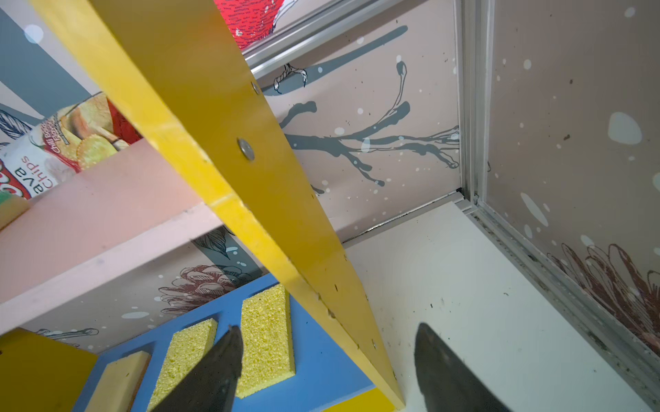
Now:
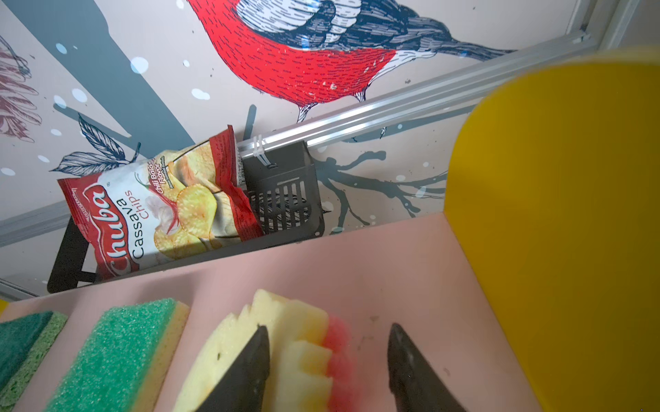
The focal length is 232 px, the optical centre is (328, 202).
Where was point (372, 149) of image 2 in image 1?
[300, 101]
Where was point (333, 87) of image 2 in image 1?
[239, 33]
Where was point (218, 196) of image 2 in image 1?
[117, 145]
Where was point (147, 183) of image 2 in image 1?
[42, 144]
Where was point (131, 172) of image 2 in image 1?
[26, 136]
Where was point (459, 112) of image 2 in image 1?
[375, 45]
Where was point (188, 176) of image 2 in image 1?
[82, 127]
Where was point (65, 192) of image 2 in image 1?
out of view
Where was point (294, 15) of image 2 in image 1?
out of view
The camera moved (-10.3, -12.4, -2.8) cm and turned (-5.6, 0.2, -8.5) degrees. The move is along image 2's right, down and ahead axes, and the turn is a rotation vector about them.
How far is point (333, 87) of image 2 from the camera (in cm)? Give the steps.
In image 1: (239, 33)
Lens distortion: small, but non-square pixels can throw off triangulation
Depth by eye ~ 34.5 cm
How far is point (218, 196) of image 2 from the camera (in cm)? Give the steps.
In image 1: (117, 145)
Lens distortion: small
With the camera's turn undone = (117, 145) rotated by (5.6, -0.2, 8.5) degrees = (121, 88)
Shift in y = 88 - 196 = -108 px
Pixels from centre = 88 - 202 = -114 px
Depth = (focal length * move down - pixels from centre * move ahead) / shift = (232 * (-12.4) - (-114) * (-2.8)) / (-108) = (-2876.8 - 319.2) / (-108) = -3196 / (-108) = 29.6 cm
